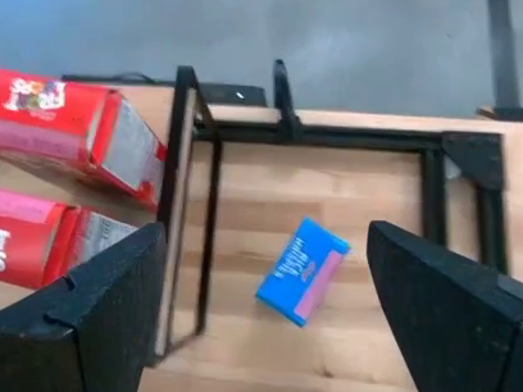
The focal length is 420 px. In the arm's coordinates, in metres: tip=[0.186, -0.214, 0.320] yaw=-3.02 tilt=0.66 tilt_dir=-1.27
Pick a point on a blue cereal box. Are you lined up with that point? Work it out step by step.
Blue cereal box: at (294, 287)
Going straight down, the gripper lands at: (285, 271)
Error right in the image ≈ 0.006 m
Error up in the image ≈ -0.011 m
Image right, in the arm's axes = (cos(yaw), sin(yaw)) = (cos(-3.02), sin(-3.02)) = (-0.993, -0.121)
Image up, in the arm's axes = (-sin(yaw), cos(yaw)) = (0.121, -0.993)
Move = error right · image right + error up · image up = 0.006 · (-0.993, -0.121) + (-0.011) · (0.121, -0.993) = (-0.007, 0.010) m
New position = tip + move = (0.186, -0.214) + (-0.007, 0.010) = (0.179, -0.204) m
Distance to move = √((-0.007)² + 0.010²) = 0.012 m
Lined up (within 0.02 m)? 0.012 < 0.02, so yes
